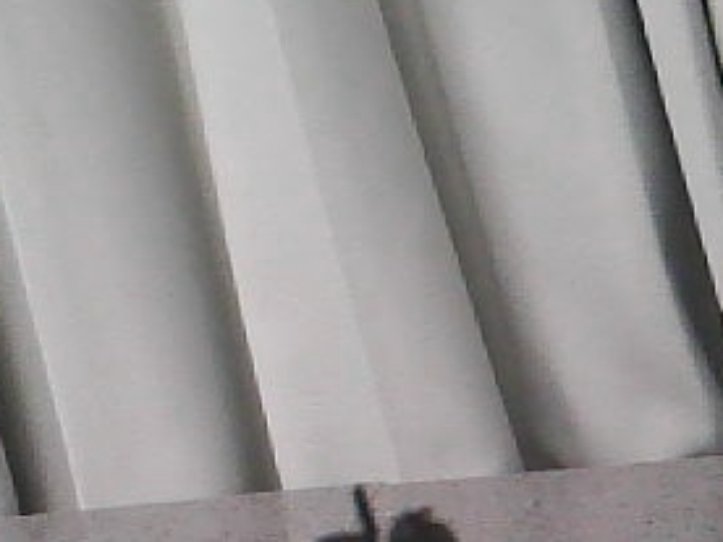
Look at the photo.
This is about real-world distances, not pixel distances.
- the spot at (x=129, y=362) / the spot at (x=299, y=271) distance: 115 mm.
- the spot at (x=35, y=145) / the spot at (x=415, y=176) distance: 204 mm.
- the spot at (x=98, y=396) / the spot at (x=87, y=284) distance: 64 mm.
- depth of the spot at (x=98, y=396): 713 mm.
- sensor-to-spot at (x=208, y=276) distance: 713 mm.
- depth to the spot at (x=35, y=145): 686 mm.
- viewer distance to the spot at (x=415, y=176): 652 mm.
